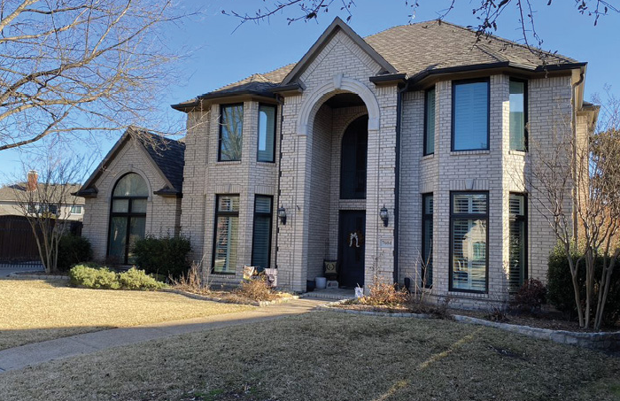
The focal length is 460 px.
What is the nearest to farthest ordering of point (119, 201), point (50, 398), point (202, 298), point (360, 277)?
point (50, 398)
point (202, 298)
point (360, 277)
point (119, 201)

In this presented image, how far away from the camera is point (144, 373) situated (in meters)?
5.50

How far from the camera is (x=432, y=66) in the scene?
12.1m

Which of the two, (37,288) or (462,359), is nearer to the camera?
(462,359)

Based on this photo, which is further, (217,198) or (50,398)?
(217,198)

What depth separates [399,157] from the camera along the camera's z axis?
12.5m

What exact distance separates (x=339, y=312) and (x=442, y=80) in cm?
643

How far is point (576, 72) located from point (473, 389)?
30.3ft

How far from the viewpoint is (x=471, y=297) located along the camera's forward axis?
1092cm

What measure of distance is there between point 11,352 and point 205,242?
773 cm

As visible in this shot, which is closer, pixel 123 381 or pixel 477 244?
pixel 123 381

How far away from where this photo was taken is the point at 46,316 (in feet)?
29.7

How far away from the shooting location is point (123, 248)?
667 inches

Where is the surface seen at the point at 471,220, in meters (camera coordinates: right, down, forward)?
(3.94, 0.49, 11.26)

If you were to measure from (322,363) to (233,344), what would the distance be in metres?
1.52

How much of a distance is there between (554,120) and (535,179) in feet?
4.73

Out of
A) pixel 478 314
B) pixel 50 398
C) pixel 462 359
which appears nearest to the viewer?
pixel 50 398

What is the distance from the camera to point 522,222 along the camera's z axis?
36.7 feet

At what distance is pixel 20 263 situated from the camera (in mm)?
20127

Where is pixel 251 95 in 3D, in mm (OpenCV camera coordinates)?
(-1740, -3167, 13896)

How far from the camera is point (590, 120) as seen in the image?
13859mm

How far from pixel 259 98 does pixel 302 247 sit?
4745 mm

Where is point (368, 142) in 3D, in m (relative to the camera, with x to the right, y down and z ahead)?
(1.63, -1.62, 12.76)
